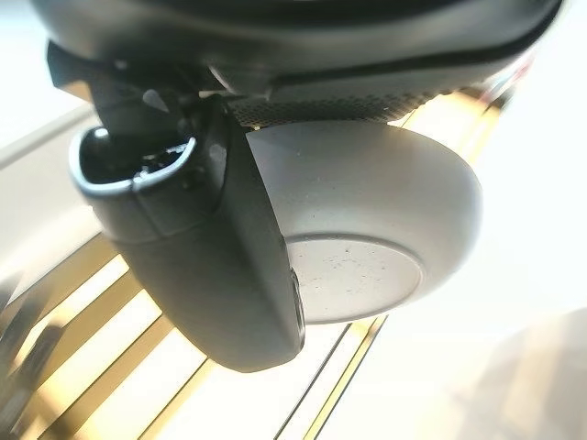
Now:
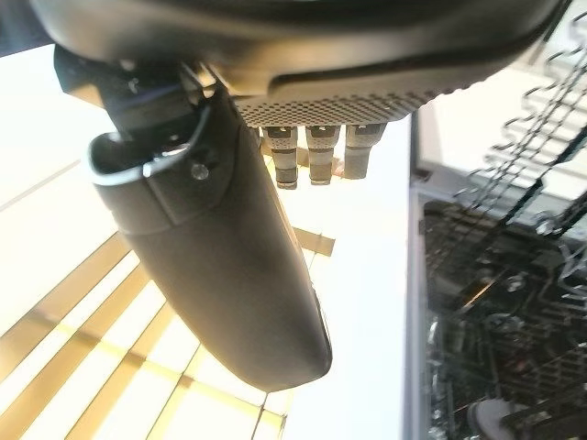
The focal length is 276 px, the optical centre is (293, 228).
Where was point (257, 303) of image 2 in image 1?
moved
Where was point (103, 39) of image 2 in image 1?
on the gripper
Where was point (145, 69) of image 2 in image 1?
on the gripper
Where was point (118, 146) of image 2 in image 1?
on the gripper
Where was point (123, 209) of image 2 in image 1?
on the gripper
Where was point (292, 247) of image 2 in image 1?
moved
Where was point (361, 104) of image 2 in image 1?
on the gripper
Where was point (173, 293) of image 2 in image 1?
on the gripper
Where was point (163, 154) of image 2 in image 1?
moved
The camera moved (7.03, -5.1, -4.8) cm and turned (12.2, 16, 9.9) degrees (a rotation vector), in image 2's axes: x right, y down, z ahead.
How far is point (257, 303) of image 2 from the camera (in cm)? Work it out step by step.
In image 1: it moved, so can't triangulate
Depth by eye: about 6.8 cm
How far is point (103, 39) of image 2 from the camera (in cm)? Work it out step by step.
In image 1: it moves with the camera, so can't triangulate
Depth by eye: about 4.2 cm
